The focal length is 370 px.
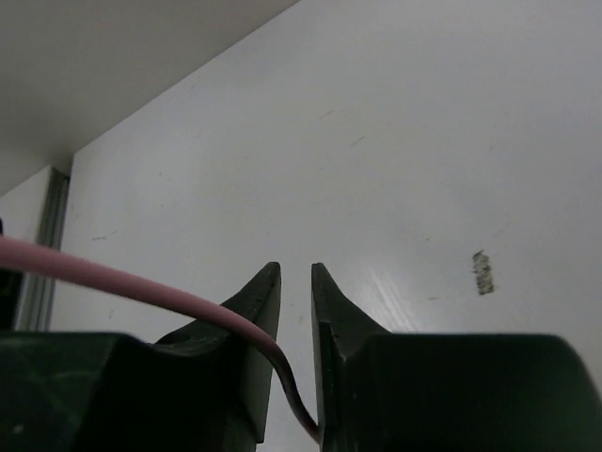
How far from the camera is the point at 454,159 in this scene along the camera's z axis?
0.30 meters

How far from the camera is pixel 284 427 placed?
0.771ft

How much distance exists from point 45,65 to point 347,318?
0.65 m

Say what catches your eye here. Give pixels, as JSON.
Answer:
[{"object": "thin pink cable", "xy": [141, 287]}]

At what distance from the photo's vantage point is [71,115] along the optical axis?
1.928 feet

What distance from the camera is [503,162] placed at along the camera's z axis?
27.9 cm

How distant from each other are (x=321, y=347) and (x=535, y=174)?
261mm

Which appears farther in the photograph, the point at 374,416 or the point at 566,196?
the point at 566,196

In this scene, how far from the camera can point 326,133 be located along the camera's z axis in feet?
1.26

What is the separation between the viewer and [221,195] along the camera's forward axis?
39.7cm

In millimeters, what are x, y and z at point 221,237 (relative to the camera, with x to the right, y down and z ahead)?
(-86, 14, 360)

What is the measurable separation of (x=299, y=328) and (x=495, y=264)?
14.2 cm

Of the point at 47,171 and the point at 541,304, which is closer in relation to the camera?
the point at 541,304

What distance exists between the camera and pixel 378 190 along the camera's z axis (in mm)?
314

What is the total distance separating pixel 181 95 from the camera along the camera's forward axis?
57.8 cm

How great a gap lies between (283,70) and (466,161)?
300mm

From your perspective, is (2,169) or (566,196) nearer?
(566,196)

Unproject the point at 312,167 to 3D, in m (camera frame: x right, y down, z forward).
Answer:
(0.003, -0.055, 0.364)
